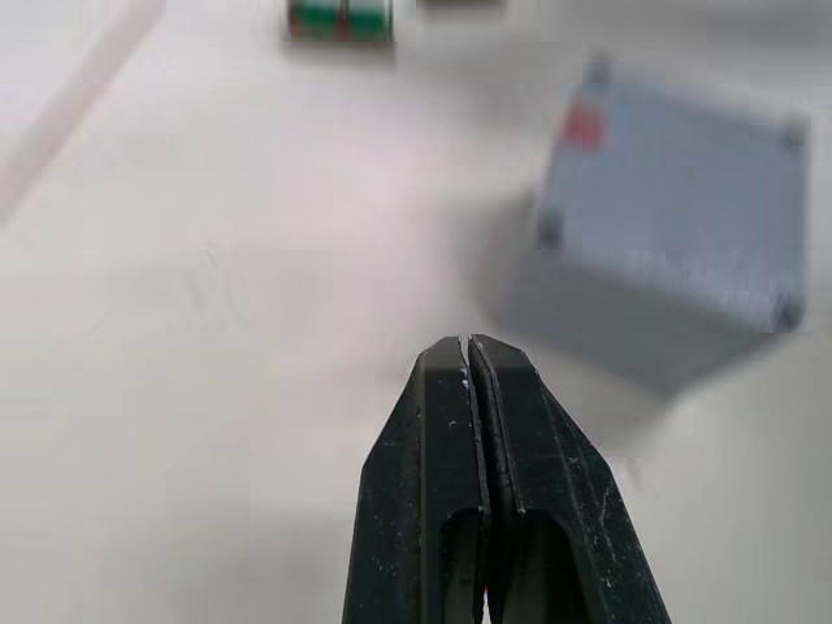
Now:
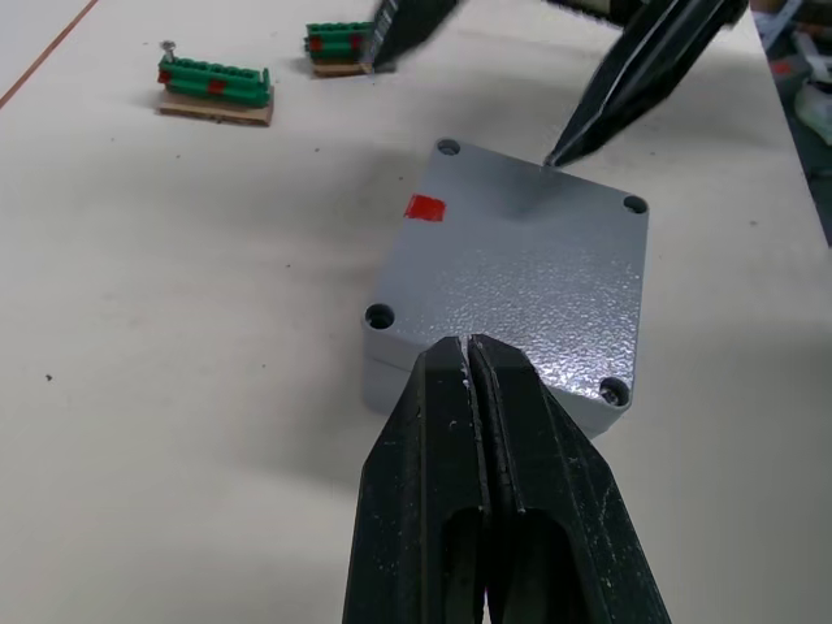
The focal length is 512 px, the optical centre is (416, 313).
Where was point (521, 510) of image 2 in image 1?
on the gripper
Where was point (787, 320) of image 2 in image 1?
out of view
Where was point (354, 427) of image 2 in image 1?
hidden
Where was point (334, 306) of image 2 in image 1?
[469, 231]
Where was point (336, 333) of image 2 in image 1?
[472, 256]
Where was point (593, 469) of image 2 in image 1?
on the gripper
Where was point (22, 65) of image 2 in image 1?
out of view
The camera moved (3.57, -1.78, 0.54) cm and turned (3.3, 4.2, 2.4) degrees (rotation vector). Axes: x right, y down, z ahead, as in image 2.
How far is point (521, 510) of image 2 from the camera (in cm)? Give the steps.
Match in image 1: it moves with the camera, so can't triangulate
Depth: about 5.8 cm
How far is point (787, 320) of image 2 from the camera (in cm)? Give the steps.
Match in image 1: out of view, so can't triangulate
Depth: about 21.5 cm
